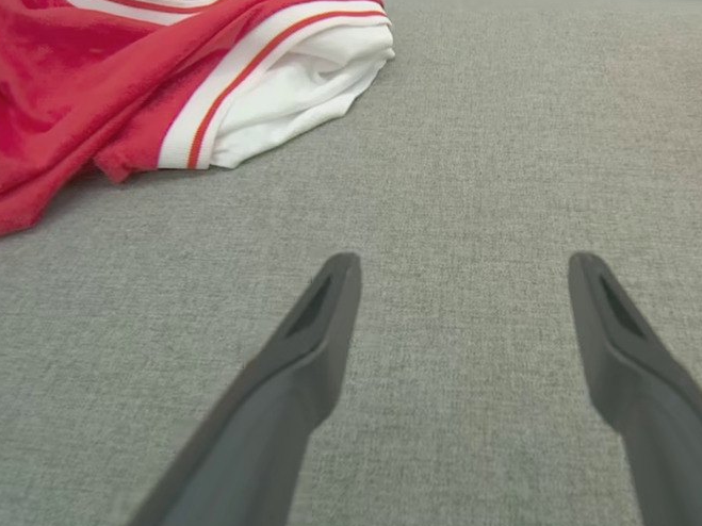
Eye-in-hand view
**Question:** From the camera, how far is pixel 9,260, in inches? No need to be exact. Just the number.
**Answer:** 9

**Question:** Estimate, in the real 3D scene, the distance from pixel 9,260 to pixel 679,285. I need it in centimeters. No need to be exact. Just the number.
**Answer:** 26

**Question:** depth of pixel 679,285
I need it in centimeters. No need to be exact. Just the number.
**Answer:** 17

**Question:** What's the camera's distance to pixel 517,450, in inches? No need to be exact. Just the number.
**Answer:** 6

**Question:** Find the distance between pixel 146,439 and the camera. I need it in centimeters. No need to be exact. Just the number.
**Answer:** 17

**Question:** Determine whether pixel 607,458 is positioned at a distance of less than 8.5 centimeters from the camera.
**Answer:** No.

